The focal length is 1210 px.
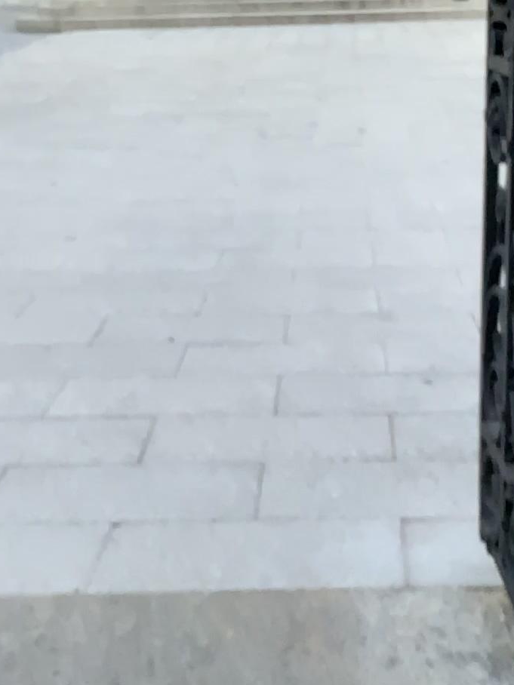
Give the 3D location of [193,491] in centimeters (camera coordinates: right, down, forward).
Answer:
(-14, 32, 264)

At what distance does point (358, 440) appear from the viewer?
2.88 metres

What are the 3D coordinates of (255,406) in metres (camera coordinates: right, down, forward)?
(0.00, 0.16, 3.12)

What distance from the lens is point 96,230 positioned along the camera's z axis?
16.3ft

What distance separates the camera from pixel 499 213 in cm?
198

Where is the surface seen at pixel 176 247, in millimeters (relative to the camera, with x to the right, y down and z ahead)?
(-308, -364, 4677)

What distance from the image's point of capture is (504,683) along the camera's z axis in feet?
6.18

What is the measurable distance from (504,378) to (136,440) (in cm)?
116

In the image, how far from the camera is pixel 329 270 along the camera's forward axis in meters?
4.31

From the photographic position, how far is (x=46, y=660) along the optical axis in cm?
200

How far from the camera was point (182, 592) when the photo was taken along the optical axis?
221 cm

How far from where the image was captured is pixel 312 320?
12.4ft

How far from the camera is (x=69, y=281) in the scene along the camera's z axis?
4.29 m
